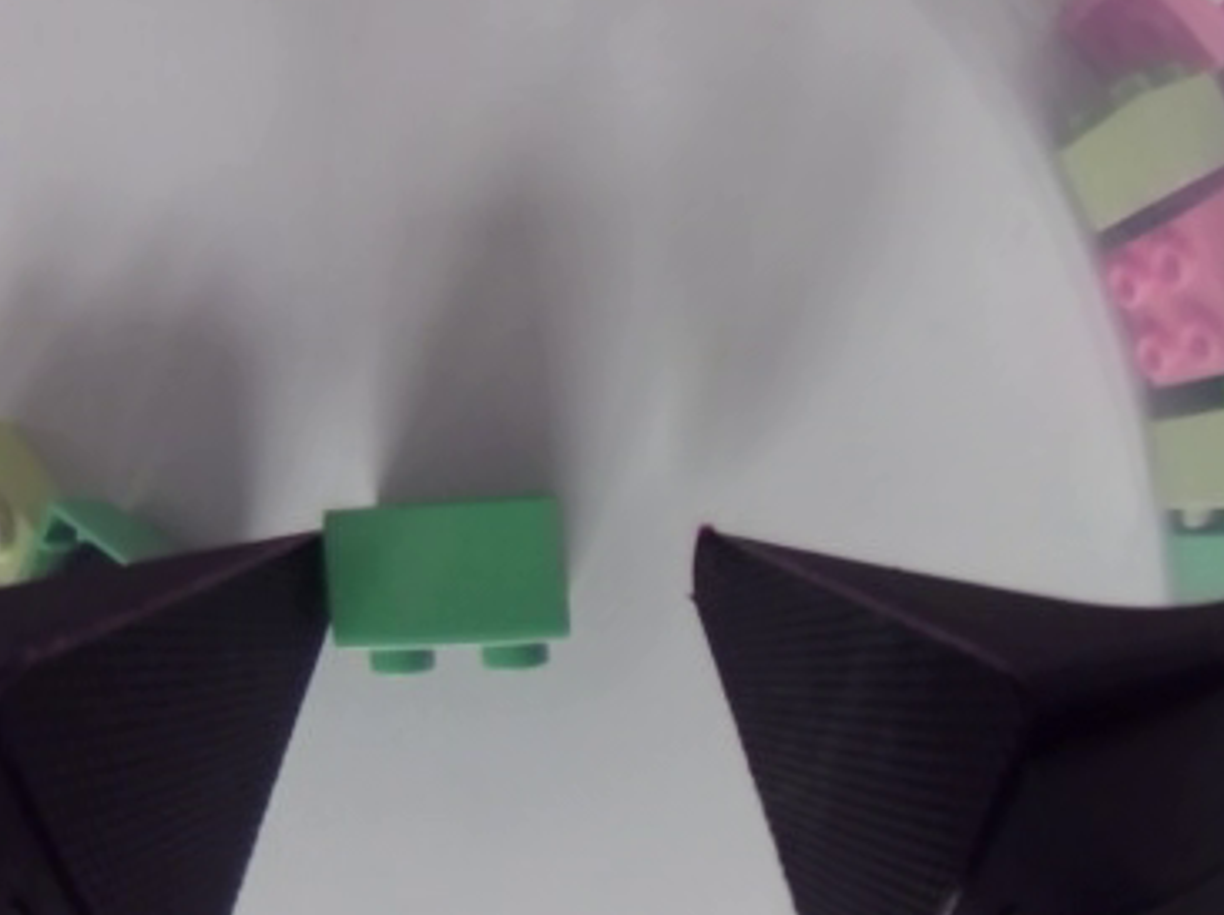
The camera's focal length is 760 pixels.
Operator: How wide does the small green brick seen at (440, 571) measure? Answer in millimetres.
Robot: 18 mm.
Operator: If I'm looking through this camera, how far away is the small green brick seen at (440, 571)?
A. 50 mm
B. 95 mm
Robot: B. 95 mm
